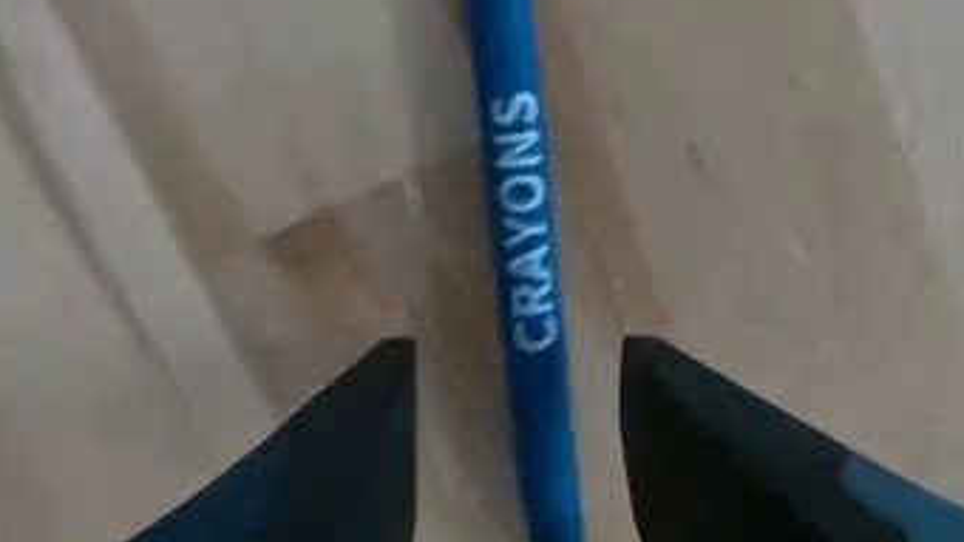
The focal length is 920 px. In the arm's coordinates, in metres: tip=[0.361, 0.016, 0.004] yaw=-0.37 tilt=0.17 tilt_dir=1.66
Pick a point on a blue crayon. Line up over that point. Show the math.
Blue crayon: at (517, 336)
Spot straight below the gripper: (533, 358)
Offset right in the picture: about -0.002 m
Offset up in the picture: about 0.003 m
Picture right, in the arm's axes = (cos(yaw), sin(yaw)) = (cos(-0.37), sin(-0.37)) = (0.932, -0.362)
Picture up, in the arm's axes = (-sin(yaw), cos(yaw)) = (0.362, 0.932)
Move = offset right * picture right + offset up * picture up = -0.002 * (0.932, -0.362) + 0.003 * (0.362, 0.932) = (-0.001, 0.004) m
Goal = tip + move = (0.361, 0.016) + (-0.001, 0.004) = (0.360, 0.020) m
Distance to move = sqrt((-0.001)^2 + 0.004^2) = 0.004 m
Lined up before moving (within 0.02 m)? 0.004 < 0.02, so yes
